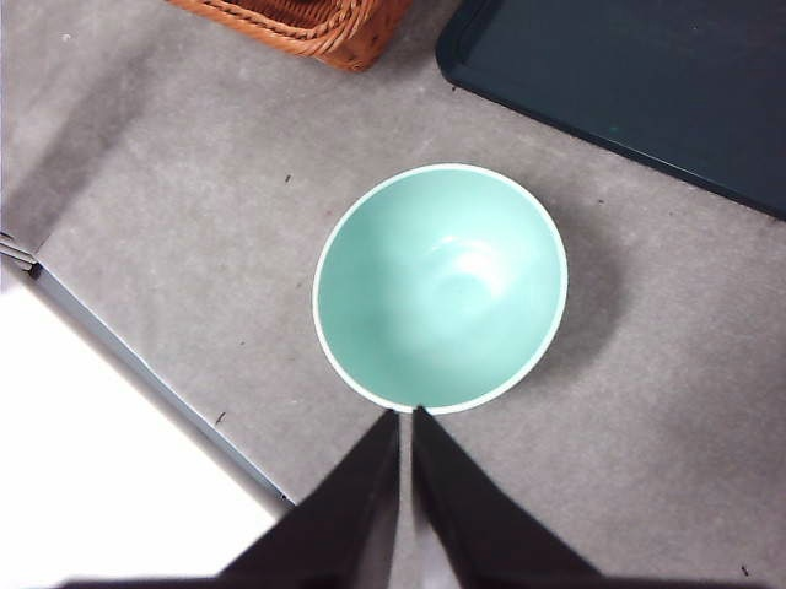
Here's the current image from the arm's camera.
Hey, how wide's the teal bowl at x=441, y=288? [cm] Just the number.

11.6

